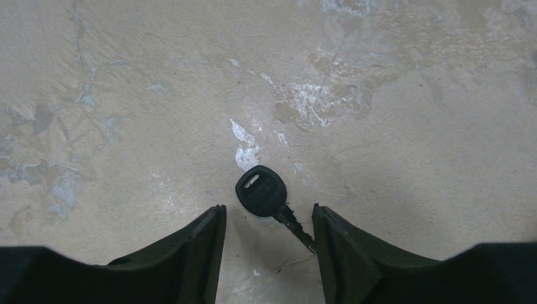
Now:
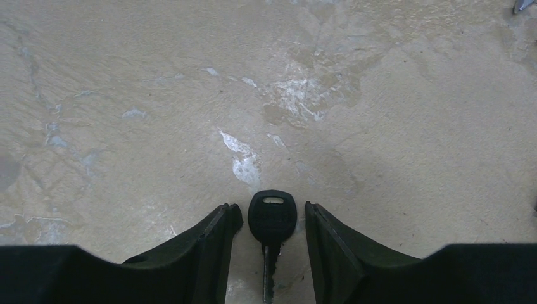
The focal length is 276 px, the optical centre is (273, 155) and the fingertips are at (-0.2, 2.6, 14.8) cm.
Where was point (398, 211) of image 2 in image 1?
[383, 228]
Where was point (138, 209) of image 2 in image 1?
[144, 175]
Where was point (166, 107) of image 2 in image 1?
[187, 87]
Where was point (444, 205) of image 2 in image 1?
[430, 232]
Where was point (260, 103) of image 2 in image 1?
[273, 100]
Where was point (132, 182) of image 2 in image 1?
[143, 150]
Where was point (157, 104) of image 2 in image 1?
[179, 84]
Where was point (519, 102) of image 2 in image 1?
[530, 147]
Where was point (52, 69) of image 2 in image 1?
[96, 36]
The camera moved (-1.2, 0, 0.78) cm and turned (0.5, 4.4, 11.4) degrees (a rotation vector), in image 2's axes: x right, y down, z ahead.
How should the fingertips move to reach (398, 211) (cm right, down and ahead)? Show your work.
Same point in image 1: (383, 228)
Lens distortion: small
With the camera's turn undone = (383, 228) rotated by (-0.5, -4.4, -11.4) degrees = (371, 208)
Disparity in x = 371 - 398 = -27 px
Pixels from centre = 371 - 273 = 98 px
Depth = (focal length * move right - pixels from centre * move ahead) / disparity = (276 * (-1.2) - 98 * 0.78) / (-27) = (-331.2 - 76.44) / (-27) = -407.64 / (-27) = 15.1 cm
Right of the camera = (x - centre x) * depth / focal length = (398 - 273) * 15.1 / 276 = 6.8 cm
Down from the camera = (y - centre y) * depth / focal length = (211 - 155) * 15.1 / 276 = 3.1 cm
From the fingertips = (right, down, depth) - fingertips = (6.8, 3.1, 15.1) - (-0.2, 2.6, 14.8) = (7.0, 0.5, 0.3) cm
Is that point where the fingertips would close? no
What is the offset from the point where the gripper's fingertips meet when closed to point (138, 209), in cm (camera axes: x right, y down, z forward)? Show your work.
Same point in image 1: (144, 175)
Lens distortion: small
With the camera's turn undone = (144, 175) rotated by (-0.5, -4.4, -11.4) degrees = (124, 207)
Disparity in x = 124 - 138 = -14 px
Pixels from centre = 124 - 273 = -149 px
Depth = (focal length * move right - pixels from centre * move ahead) / disparity = (276 * (-1.2) - (-149) * 0.78) / (-14) = (-331.2 - (-116.22)) / (-14) = -214.98 / (-14) = 15.4 cm
Right of the camera = (x - centre x) * depth / focal length = (138 - 273) * 15.4 / 276 = -7.5 cm
Down from the camera = (y - centre y) * depth / focal length = (209 - 155) * 15.4 / 276 = 3.0 cm
From the fingertips = (right, down, depth) - fingertips = (-7.5, 3.0, 15.4) - (-0.2, 2.6, 14.8) = (-7.3, 0.4, 0.6) cm
Is that point where the fingertips would close? no
